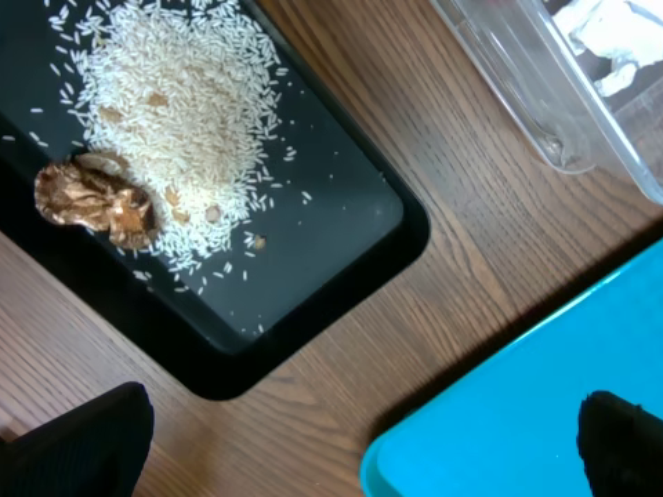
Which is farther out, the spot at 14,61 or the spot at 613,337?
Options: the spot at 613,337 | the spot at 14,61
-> the spot at 613,337
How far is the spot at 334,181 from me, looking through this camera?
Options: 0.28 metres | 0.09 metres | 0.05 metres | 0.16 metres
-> 0.28 metres
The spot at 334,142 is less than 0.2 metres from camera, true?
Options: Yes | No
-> No
